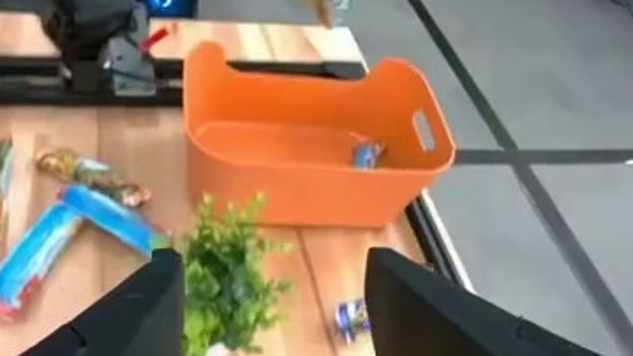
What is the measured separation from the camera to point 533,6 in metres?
3.049

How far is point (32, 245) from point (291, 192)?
9.88 inches

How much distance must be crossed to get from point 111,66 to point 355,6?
2100mm

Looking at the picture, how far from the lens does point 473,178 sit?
2.051 m

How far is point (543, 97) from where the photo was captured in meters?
2.512

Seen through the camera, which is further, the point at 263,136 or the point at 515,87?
the point at 515,87

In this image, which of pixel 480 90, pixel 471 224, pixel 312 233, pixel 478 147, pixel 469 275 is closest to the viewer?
pixel 312 233

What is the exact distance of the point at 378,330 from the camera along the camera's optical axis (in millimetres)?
101

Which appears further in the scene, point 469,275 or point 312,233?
point 469,275

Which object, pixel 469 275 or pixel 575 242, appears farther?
pixel 575 242

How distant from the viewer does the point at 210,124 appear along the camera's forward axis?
0.690 m

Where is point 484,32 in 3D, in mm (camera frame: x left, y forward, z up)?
(-747, 2748, 663)

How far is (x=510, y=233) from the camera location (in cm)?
192.7

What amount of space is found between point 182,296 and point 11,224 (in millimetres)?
515

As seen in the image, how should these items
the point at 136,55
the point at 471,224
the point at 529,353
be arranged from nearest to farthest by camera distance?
the point at 529,353
the point at 136,55
the point at 471,224

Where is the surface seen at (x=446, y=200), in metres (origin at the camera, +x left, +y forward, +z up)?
(-0.413, 1.947, -0.071)

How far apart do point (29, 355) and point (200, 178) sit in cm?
49.8

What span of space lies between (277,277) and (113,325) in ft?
1.719

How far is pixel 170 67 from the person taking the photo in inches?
28.68

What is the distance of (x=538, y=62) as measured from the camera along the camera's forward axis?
8.817ft

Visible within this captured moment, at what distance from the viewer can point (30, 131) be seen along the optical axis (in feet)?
2.031

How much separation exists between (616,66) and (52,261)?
2.896m

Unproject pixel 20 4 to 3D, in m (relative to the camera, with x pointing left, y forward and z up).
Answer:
(0.919, 1.671, 0.542)
